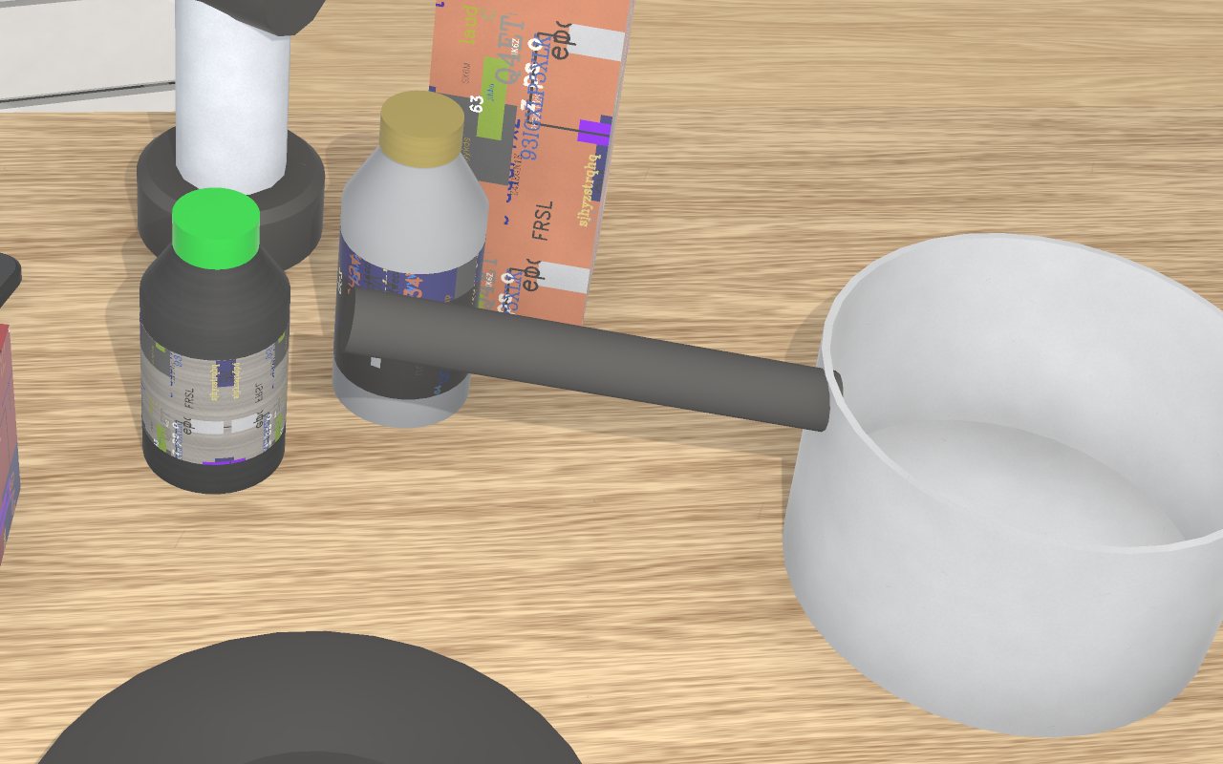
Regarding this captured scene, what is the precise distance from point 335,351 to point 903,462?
8.92 inches

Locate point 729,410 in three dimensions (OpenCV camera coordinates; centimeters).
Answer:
(4.0, 1.0, 76.0)

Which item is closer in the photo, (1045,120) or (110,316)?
(110,316)

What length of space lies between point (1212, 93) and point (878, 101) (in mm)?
394

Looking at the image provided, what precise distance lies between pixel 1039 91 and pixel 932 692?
173.7 centimetres

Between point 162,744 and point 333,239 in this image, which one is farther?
point 333,239

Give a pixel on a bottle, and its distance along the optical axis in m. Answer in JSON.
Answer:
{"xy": [214, 349], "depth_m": 0.777}

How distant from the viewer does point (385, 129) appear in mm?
794

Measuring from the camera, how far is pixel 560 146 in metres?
0.856

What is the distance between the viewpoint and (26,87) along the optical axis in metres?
1.984

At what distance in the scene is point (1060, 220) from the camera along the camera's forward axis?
3.357 feet

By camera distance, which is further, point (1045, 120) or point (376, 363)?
point (1045, 120)

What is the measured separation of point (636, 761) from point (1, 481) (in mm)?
240

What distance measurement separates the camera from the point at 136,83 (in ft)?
6.643

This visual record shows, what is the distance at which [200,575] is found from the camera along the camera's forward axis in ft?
2.596

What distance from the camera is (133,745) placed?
71.5 cm

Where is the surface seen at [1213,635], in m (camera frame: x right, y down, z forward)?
(0.216, 0.091, 0.798)

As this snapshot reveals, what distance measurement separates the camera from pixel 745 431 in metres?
0.886
